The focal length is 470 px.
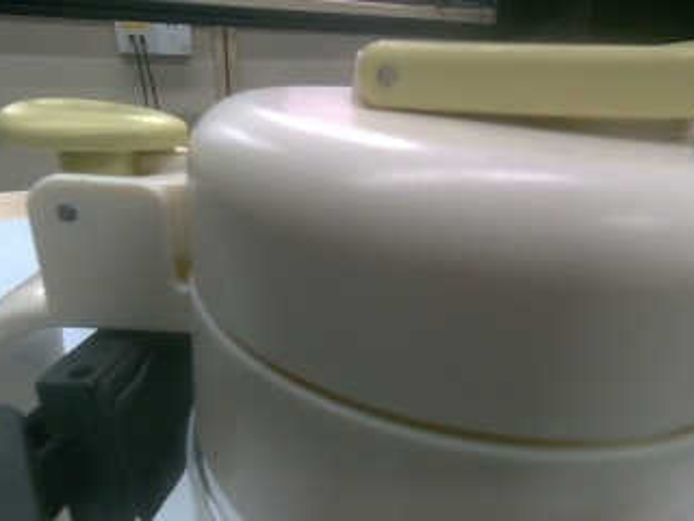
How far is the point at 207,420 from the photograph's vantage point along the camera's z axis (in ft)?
0.224

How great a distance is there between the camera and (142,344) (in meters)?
0.070

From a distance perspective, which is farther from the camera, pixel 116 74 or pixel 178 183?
pixel 116 74

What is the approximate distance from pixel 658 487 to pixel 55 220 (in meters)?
0.085

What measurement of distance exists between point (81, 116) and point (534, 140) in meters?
0.059

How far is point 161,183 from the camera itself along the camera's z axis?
0.066 meters

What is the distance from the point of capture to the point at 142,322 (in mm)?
73

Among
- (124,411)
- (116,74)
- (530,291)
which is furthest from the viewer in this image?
(116,74)

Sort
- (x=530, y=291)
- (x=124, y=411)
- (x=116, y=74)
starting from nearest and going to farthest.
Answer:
(x=530, y=291) → (x=124, y=411) → (x=116, y=74)

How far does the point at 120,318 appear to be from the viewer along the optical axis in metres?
0.073

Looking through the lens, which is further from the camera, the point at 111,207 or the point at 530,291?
the point at 111,207

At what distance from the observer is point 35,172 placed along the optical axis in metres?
1.241

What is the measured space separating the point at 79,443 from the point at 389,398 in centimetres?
4.3

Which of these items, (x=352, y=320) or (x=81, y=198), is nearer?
(x=352, y=320)

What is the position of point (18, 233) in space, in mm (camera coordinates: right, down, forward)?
(-194, -16, 292)

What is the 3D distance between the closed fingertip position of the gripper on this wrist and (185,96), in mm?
1357

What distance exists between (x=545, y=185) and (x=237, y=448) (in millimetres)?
50

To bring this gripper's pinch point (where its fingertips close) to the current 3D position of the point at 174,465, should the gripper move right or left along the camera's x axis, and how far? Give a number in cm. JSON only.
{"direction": "left", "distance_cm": 4.7}

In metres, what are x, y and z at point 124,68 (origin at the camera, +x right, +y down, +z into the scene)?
(-0.552, -0.480, 1.209)

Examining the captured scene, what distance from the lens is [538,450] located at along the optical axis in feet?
0.154

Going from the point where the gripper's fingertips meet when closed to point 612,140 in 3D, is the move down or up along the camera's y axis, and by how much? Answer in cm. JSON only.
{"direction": "up", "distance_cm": 2.0}

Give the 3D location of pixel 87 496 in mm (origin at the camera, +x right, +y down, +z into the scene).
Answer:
(-35, 32, 66)

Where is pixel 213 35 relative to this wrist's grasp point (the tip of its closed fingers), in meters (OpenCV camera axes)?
(-0.369, -0.601, 1.154)

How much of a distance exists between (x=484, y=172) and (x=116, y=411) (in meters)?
0.055

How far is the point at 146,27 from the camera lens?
1.179m

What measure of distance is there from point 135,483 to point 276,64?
1453mm

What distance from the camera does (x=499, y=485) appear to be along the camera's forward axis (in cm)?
4.9
